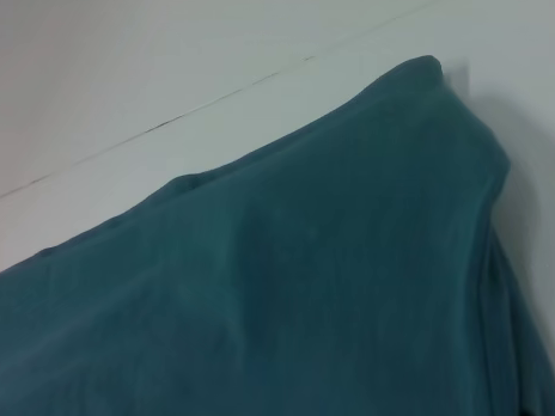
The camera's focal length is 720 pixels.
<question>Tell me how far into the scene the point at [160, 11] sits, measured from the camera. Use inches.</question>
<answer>About 23.2 in.</answer>
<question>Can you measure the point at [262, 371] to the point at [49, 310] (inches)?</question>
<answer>About 6.7 in.</answer>
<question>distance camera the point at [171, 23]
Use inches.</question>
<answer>About 22.2 in.</answer>
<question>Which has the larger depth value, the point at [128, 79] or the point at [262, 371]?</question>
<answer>The point at [128, 79].</answer>
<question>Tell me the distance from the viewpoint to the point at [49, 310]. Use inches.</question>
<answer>About 16.1 in.</answer>
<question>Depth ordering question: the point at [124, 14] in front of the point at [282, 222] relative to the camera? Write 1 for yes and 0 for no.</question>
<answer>0</answer>
